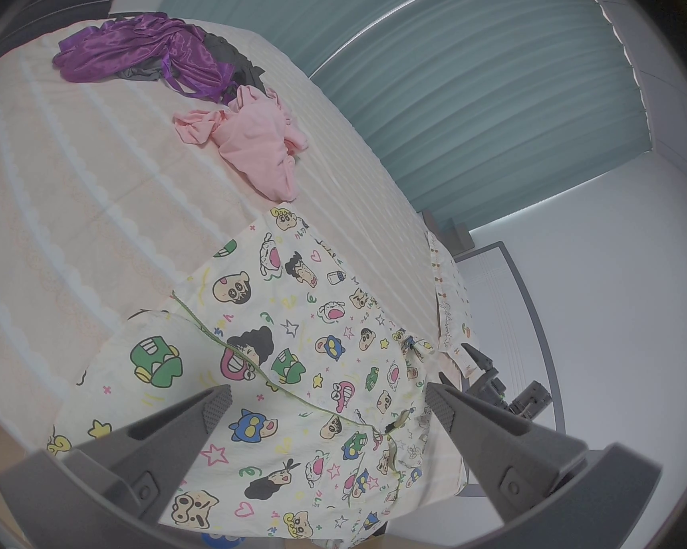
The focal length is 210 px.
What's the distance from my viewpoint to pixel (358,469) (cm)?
That's 24.8 centimetres.
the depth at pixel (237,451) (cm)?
About 14.6 centimetres.
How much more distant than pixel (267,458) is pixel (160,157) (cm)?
Estimated 3.0 centimetres.
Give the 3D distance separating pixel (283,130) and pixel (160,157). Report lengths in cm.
Estimated: 19.8 centimetres.
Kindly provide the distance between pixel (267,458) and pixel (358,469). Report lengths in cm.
About 17.8 centimetres apart.
